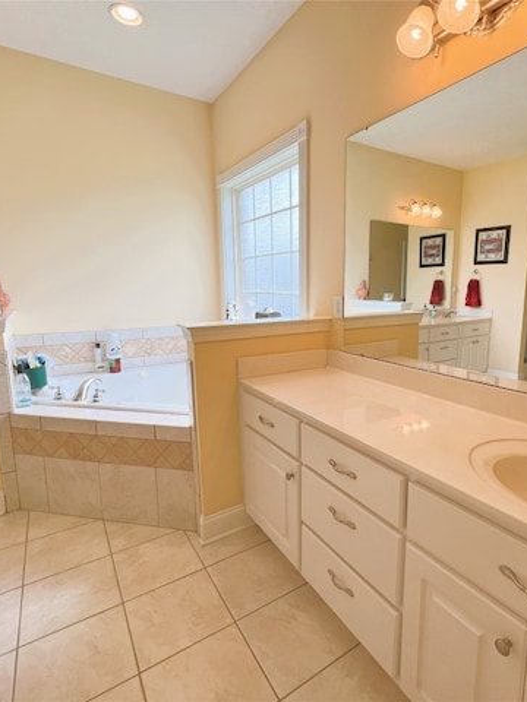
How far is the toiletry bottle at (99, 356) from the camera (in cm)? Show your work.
Endpoints: (97, 341), (101, 371)
Physical size ~ 22.8 cm
Apparent size = sqrt((101 - 97)**2 + (371 - 341)**2) = 30 px
Focal length ~ 370 px
Distance = focal length * physical size / apparent size = 370 * 22.8 / 30 = 281.2 cm
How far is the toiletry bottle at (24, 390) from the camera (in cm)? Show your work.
Endpoints: (21, 373), (25, 406)
Physical size ~ 18.6 cm
Apparent size = sqrt((25 - 21)**2 + (406 - 373)**2) = 33 px
Distance = focal length * physical size / apparent size = 370 * 18.6 / 33 = 208.5 cm
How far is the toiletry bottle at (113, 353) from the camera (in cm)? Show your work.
Endpoints: (113, 333), (114, 373)
Physical size ~ 30.0 cm
Apparent size = sqrt((114 - 113)**2 + (373 - 333)**2) = 40 px
Distance = focal length * physical size / apparent size = 370 * 30.0 / 40 = 277.5 cm
